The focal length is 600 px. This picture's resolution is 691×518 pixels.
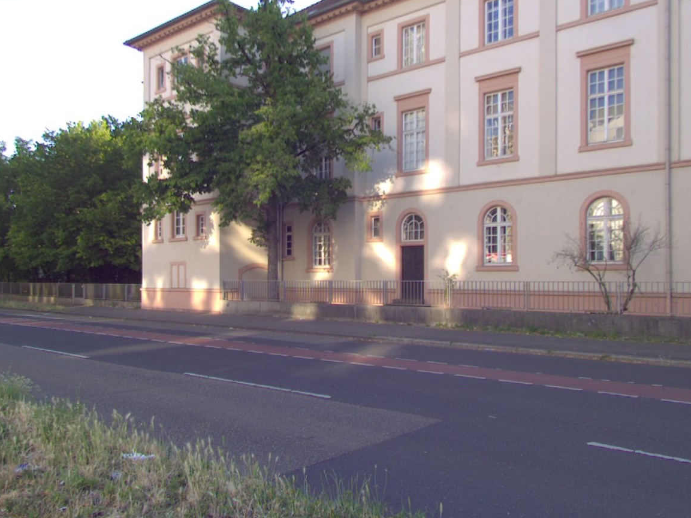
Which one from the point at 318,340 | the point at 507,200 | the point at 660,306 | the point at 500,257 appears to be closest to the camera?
the point at 318,340

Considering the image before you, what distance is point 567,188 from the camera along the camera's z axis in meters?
20.4

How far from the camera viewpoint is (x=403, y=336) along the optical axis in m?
16.6

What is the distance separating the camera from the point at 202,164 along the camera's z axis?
22.4m

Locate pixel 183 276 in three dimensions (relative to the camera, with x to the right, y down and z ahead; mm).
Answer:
(-7304, 796, 26339)

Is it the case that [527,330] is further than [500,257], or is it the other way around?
[500,257]

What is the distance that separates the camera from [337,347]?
14842 millimetres

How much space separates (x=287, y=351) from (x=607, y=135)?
43.1 feet

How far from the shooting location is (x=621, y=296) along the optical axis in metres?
19.2

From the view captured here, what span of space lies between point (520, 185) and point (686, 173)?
4.89 metres

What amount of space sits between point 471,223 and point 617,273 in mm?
5173

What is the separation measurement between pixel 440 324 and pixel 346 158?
7.23m

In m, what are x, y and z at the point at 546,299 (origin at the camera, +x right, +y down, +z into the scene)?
(6.69, 1.33, 20.67)

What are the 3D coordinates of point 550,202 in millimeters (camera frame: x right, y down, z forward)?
(6820, -1846, 20718)

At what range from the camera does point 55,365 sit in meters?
10.1

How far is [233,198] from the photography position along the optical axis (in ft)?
84.0

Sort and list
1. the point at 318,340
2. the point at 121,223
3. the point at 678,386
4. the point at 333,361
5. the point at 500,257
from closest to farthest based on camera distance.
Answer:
the point at 678,386, the point at 333,361, the point at 318,340, the point at 500,257, the point at 121,223

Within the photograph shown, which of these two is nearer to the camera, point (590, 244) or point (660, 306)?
point (590, 244)

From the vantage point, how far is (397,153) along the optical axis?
968 inches

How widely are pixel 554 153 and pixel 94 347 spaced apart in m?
15.7

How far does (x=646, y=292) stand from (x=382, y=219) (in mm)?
9986

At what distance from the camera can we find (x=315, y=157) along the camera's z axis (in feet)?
76.8
